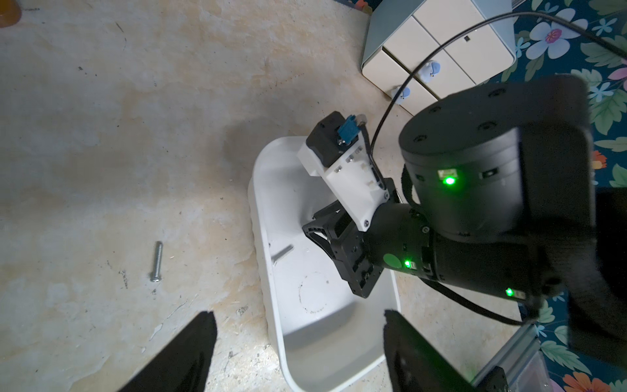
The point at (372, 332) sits 28 centimetres from the camera.
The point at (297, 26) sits 36 centimetres from the camera.
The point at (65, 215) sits 19 centimetres from the camera.
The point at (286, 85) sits 33 centimetres from the camera.
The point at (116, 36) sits 23 centimetres from the camera.
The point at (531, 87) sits 9 centimetres from the camera.
